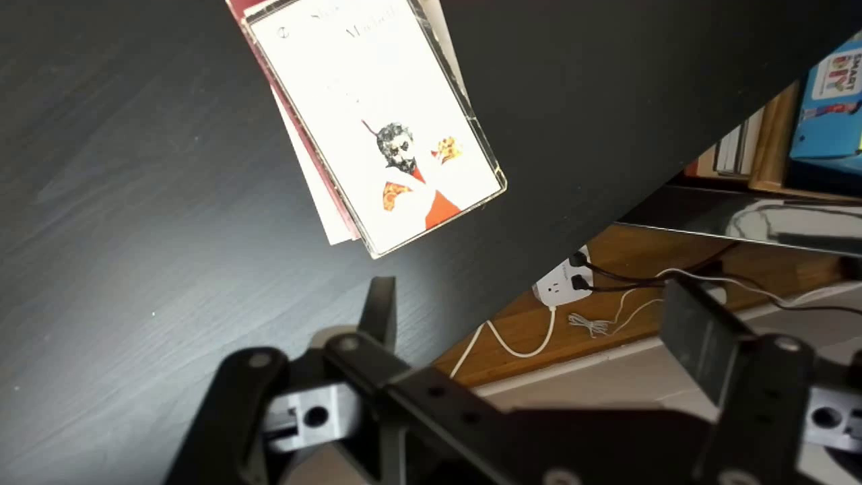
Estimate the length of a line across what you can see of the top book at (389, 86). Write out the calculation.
Real size: about 12.4 cm
Edge pixels: (296, 132), (447, 59)
Apparent size = sqrt((447 - 296)^2 + (132 - 59)^2) = 168 px
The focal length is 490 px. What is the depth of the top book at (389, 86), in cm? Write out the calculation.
Distance from the camera = focal length * real size / apparent size = 490 * 12.4 / 168 = 36.2 cm
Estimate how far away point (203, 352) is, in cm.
38.2
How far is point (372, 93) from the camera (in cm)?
36.1
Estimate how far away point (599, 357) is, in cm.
92.8
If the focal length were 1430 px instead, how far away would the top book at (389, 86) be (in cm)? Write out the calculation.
Distance from the camera = focal length * real size / apparent size = 1430 * 12.4 / 168 = 105.5 cm
